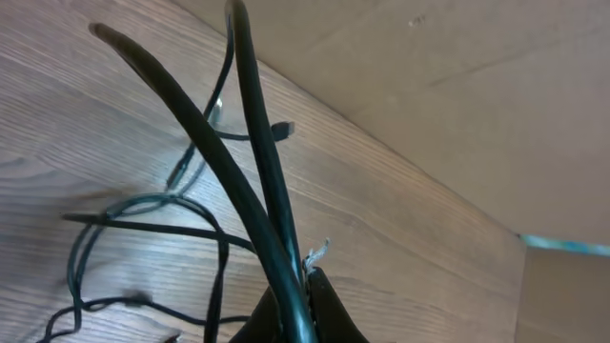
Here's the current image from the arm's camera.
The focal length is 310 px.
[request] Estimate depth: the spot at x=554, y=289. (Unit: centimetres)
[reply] 81.3 cm
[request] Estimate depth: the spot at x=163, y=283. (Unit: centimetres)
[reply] 38.5 cm
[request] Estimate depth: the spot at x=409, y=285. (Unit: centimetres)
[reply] 62.1 cm
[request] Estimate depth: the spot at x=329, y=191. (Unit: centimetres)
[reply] 53.0 cm
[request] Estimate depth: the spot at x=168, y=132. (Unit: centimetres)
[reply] 39.9 cm
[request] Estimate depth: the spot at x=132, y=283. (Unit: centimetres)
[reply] 36.7 cm
